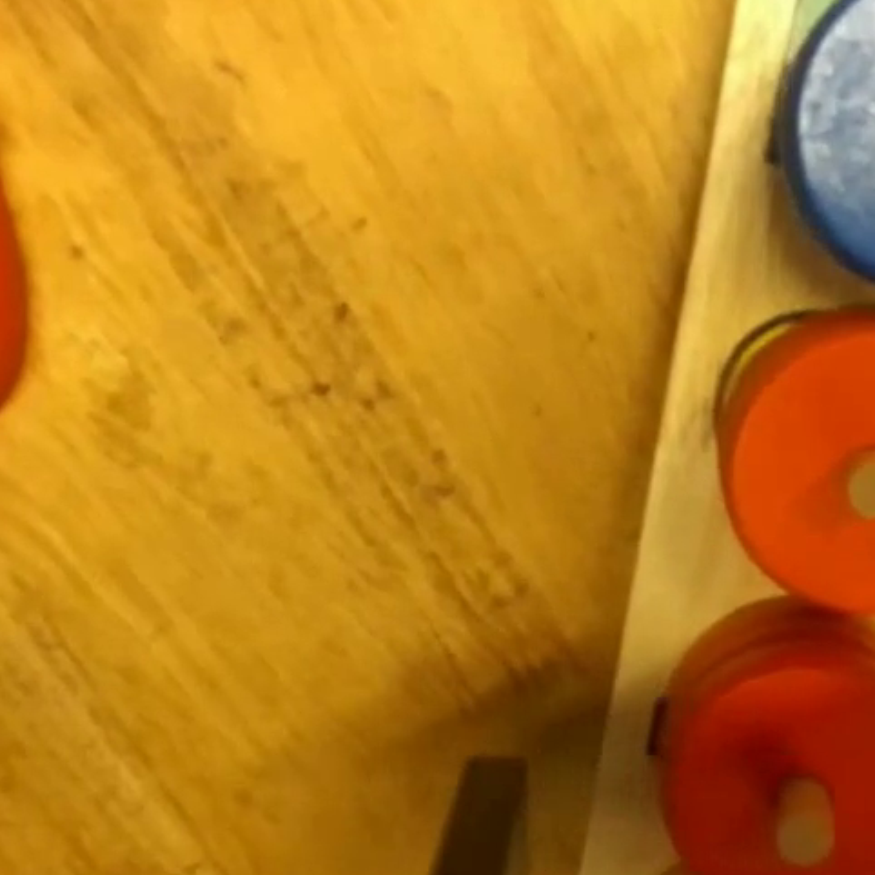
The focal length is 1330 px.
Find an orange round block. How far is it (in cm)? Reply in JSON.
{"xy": [870, 427], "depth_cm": 16.1}
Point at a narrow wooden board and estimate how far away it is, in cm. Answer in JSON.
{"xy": [765, 276], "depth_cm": 17.6}
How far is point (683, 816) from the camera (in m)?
0.166
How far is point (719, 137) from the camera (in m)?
0.171
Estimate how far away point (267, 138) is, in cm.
18.6
